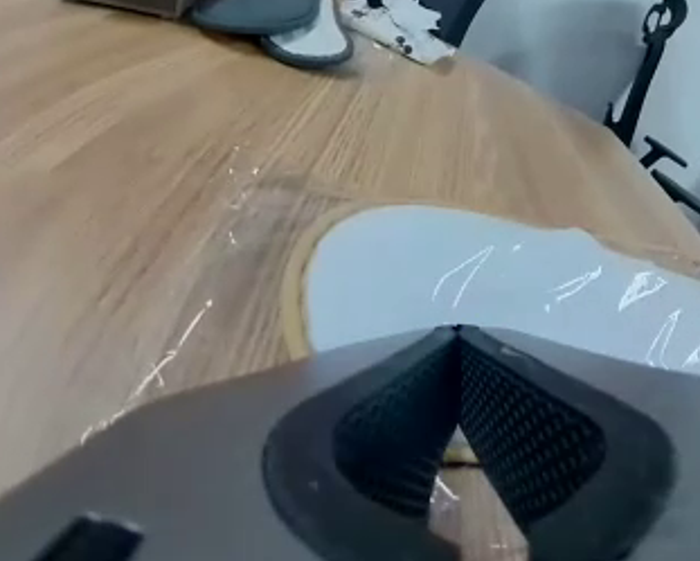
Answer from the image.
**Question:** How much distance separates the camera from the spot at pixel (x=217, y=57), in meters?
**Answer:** Roughly 0.222 m.

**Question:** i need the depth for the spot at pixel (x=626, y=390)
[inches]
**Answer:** Close to 2.6 in.

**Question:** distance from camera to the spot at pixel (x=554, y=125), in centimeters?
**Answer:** Depth: 39.5 cm.

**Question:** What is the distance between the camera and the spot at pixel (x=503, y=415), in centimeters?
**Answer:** That's 9.2 cm.

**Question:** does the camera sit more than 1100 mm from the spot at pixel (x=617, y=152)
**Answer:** Nope

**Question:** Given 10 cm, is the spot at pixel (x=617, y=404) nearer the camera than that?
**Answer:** Yep

